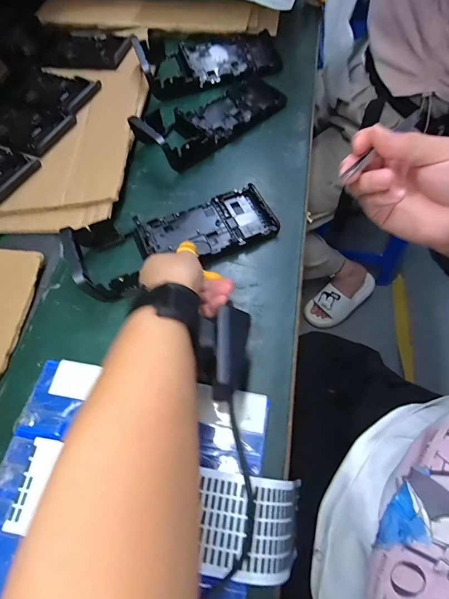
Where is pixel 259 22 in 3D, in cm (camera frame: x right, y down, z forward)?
(5.8, -46.0, 55.1)

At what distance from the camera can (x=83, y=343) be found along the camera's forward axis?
32.1 cm

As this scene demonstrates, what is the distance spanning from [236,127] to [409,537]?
18.13 inches

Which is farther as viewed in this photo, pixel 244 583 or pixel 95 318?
pixel 95 318

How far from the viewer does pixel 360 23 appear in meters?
0.67

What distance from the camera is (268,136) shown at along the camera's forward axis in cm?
45.2

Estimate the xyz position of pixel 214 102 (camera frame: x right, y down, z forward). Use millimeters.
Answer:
(-15, -284, 478)

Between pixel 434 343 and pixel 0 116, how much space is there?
1201 mm

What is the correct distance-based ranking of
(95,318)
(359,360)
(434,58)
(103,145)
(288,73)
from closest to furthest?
(95,318) < (103,145) < (359,360) < (288,73) < (434,58)

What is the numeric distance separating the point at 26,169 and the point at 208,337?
13.48 inches

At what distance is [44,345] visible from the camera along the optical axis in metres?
0.32

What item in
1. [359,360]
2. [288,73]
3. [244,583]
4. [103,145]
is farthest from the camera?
[288,73]

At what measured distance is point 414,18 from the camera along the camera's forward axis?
539 mm

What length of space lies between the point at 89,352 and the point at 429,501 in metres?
0.29

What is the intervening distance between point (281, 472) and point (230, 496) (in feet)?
0.15

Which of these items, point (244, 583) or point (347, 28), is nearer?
point (244, 583)

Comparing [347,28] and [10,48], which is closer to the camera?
[347,28]

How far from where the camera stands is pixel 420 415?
14.48 inches

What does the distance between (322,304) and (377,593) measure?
0.91 m

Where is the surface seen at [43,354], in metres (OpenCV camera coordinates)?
(-0.174, 0.053, 0.318)

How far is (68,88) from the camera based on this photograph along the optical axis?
1.577 ft

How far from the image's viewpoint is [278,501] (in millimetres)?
257

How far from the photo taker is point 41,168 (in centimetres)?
40.9
